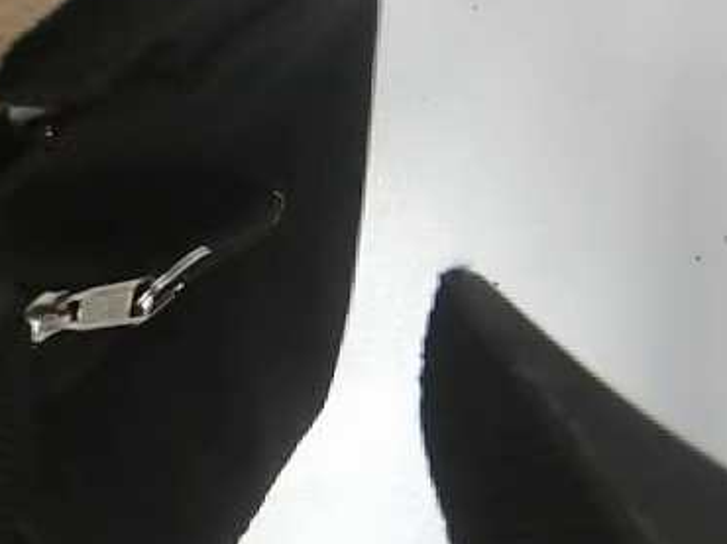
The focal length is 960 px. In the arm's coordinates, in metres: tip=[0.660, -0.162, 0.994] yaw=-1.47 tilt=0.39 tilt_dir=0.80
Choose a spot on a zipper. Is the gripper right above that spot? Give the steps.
Zipper: pixel (112, 299)
Going straight down, the gripper lands at: (376, 149)
Error right in the picture ≈ -0.036 m
Error up in the picture ≈ -0.010 m
Picture right, in the arm's axes = (cos(yaw), sin(yaw)) = (cos(-1.47), sin(-1.47)) = (0.101, -0.995)
Picture up, in the arm's axes = (-sin(yaw), cos(yaw)) = (0.995, 0.101)
Move = error right · picture right + error up · picture up = -0.036 · (0.101, -0.995) + (-0.010) · (0.995, 0.101) = (-0.014, 0.035) m
New position = tip + move = (0.660, -0.162) + (-0.014, 0.035) = (0.646, -0.127) m
Distance to move = √((-0.014)² + 0.035²) = 0.038 m
Lined up (within 0.02 m)? 0.038 ≥ 0.02, so no
